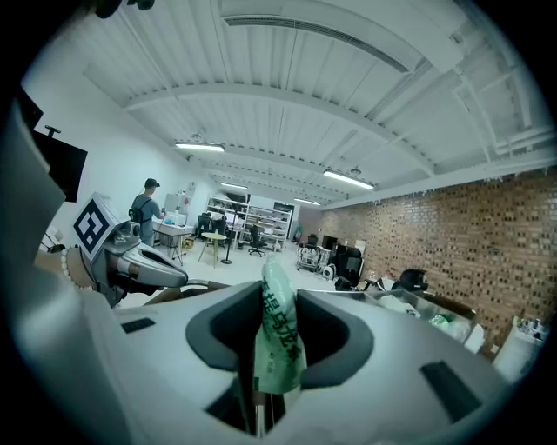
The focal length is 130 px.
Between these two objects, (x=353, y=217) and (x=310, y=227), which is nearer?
(x=353, y=217)

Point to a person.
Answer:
[144,209]

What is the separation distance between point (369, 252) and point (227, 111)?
4.099m

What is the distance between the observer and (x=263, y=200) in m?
4.759

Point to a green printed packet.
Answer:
[278, 335]

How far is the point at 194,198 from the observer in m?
4.136

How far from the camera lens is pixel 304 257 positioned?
3.883m

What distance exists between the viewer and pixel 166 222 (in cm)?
240.2

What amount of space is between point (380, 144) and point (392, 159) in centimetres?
44.7

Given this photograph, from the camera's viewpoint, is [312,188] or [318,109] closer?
[318,109]

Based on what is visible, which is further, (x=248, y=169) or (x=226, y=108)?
(x=248, y=169)

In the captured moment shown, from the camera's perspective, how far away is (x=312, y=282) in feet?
9.988

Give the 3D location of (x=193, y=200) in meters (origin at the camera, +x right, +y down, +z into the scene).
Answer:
(-3.061, -0.705, 4.105)

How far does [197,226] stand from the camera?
4475 millimetres

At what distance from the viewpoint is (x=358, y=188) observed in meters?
3.521

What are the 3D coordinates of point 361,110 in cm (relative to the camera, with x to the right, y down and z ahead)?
(101.6, -136.6, 117.4)

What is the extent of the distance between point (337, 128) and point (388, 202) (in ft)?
6.866

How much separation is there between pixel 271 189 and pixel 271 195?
0.259 m

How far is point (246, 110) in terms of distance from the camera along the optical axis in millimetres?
1621
